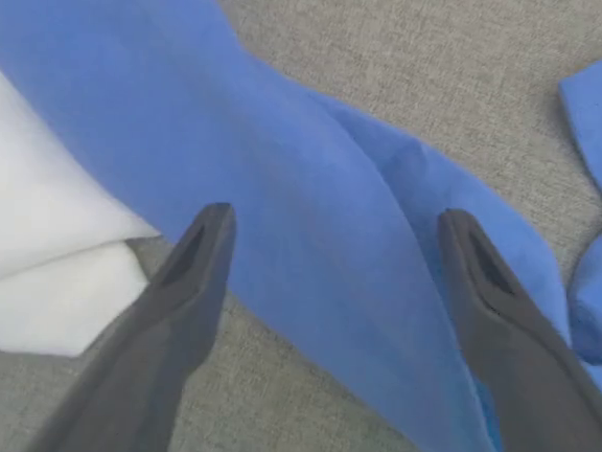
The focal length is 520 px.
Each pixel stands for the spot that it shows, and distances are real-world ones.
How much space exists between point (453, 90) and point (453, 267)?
0.289 feet

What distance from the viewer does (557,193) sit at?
15.4cm

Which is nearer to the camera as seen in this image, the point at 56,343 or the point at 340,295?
the point at 340,295

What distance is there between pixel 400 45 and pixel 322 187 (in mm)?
79

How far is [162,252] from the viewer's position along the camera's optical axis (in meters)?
0.154

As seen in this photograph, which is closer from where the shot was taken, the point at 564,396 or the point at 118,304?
the point at 564,396

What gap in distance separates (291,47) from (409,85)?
0.133 feet

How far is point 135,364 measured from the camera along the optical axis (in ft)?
0.238

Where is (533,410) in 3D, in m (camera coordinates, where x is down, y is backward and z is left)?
(0.024, -0.069, -0.030)

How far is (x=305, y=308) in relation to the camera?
0.433ft

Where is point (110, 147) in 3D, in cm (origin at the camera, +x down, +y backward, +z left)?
(-2.2, -14.1, 5.2)

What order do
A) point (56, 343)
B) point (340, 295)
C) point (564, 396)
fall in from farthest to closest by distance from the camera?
point (56, 343), point (340, 295), point (564, 396)

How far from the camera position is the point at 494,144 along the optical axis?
157 mm

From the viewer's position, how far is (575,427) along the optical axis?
6.4cm

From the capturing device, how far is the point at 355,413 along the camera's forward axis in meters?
0.147

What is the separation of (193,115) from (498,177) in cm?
9.2

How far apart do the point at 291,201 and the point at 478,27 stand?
97 mm

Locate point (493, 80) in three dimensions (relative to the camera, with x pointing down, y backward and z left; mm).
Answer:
(-47, -161, -63)

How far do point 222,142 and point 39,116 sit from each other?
0.214ft

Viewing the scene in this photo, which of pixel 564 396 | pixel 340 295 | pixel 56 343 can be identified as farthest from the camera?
pixel 56 343

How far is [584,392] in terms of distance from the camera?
6.8 centimetres

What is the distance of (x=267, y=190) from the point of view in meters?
0.124
